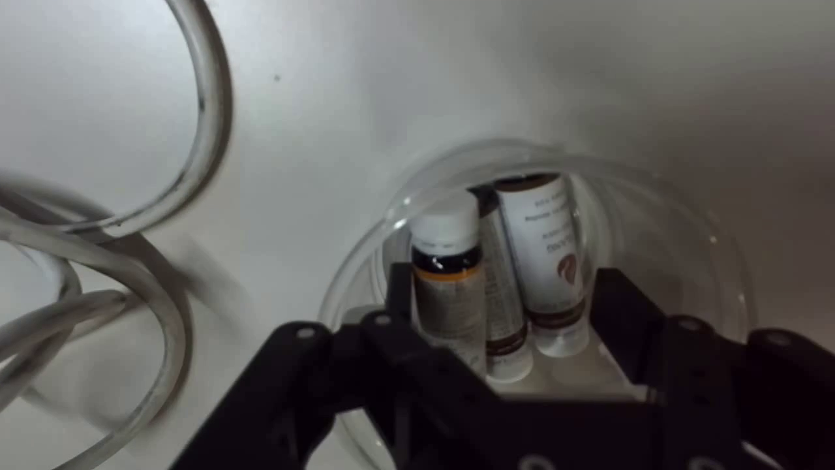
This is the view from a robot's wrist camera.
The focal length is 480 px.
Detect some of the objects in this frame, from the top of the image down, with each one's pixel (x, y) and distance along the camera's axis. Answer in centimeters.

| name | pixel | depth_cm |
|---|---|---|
| white cable | [197, 27] | 16.0 |
| small labeled vial | [536, 209] | 15.9 |
| clear plastic container | [627, 219] | 19.2 |
| white cable | [14, 230] | 16.0 |
| small labeled vial | [449, 291] | 15.4 |
| white cable | [35, 337] | 13.6 |
| small labeled vial | [509, 358] | 18.0 |

